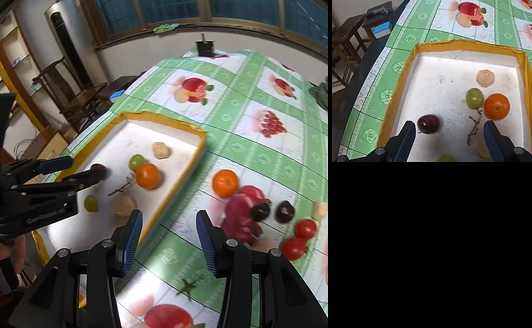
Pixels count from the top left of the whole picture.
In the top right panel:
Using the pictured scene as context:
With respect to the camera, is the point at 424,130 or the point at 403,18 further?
the point at 403,18

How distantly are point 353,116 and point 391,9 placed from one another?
3.607ft

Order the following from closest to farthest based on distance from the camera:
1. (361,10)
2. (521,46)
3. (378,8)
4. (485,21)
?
(521,46), (485,21), (378,8), (361,10)

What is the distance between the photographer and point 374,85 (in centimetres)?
22.1

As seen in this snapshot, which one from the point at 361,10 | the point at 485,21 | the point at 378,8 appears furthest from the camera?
the point at 361,10

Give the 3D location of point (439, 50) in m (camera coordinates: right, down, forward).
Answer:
(0.012, -0.052, 0.233)

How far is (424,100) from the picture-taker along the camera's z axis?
207mm

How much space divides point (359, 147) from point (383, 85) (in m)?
0.107

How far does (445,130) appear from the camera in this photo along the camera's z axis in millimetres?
180

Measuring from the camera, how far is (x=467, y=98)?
7.22 inches

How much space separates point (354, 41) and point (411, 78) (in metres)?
1.663

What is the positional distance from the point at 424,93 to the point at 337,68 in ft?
5.560

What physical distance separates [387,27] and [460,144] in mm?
287

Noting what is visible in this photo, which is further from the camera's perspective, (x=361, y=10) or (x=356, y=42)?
(x=356, y=42)

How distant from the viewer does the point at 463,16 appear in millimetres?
291

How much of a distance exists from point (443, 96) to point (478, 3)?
0.866 ft

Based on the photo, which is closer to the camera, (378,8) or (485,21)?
(485,21)

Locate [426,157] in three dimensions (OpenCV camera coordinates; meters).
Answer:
(-0.010, 0.098, 0.163)

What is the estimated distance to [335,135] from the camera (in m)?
0.193

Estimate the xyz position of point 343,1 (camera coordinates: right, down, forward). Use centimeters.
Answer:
(-108.5, -93.6, 122.9)

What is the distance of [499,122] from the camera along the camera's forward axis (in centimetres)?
17.5

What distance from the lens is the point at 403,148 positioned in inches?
3.42

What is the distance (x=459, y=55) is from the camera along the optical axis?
234 mm
